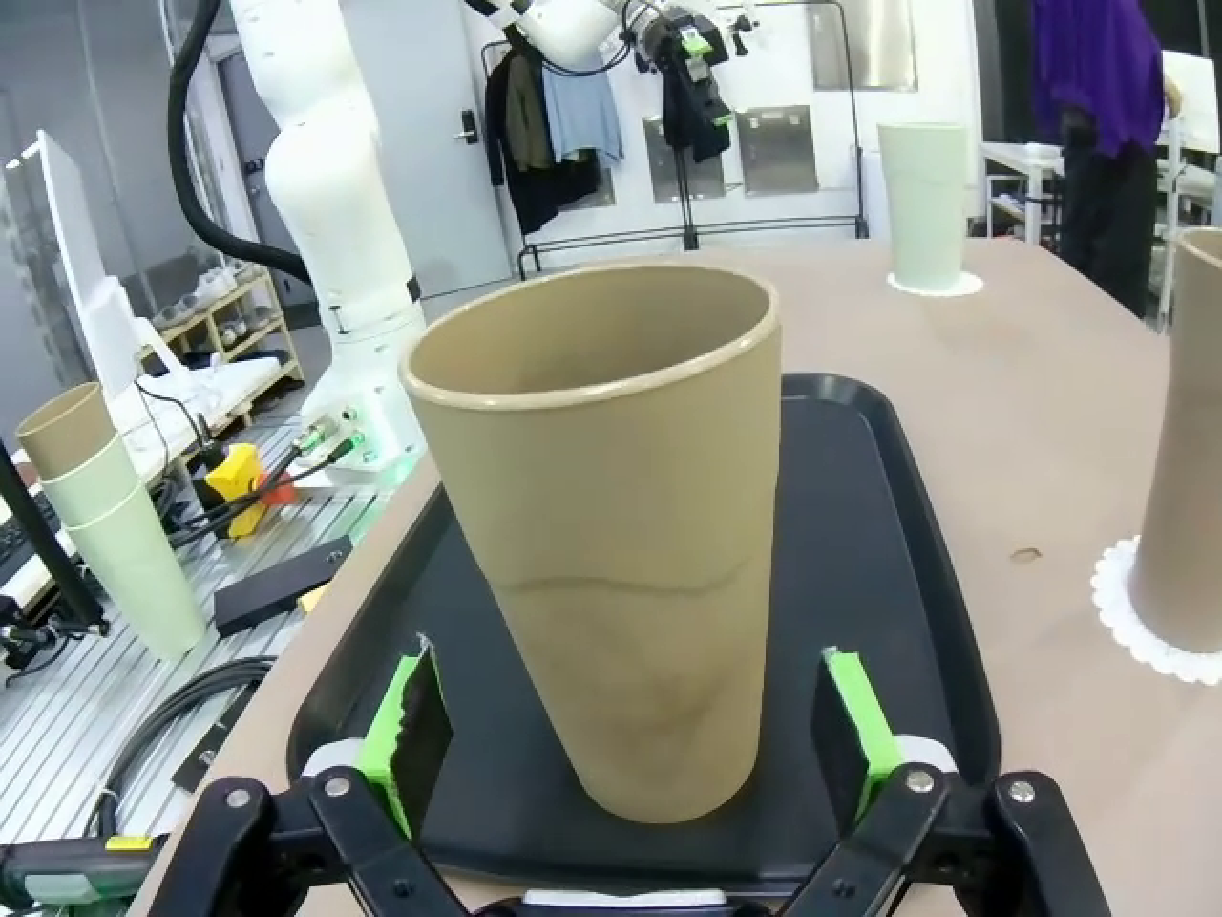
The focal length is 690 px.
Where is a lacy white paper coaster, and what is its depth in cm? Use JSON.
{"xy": [1169, 660], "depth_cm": 21.2}
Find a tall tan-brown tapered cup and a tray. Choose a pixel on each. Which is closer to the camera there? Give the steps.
Tall tan-brown tapered cup: pixel (596, 405), depth ~ 11.8 cm
Tray: pixel (863, 574), depth ~ 29.1 cm
Comparison: 11.8 < 29.1
Closer to the camera: tall tan-brown tapered cup
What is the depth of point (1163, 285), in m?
2.16
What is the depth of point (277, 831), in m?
0.08
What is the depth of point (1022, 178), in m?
2.63
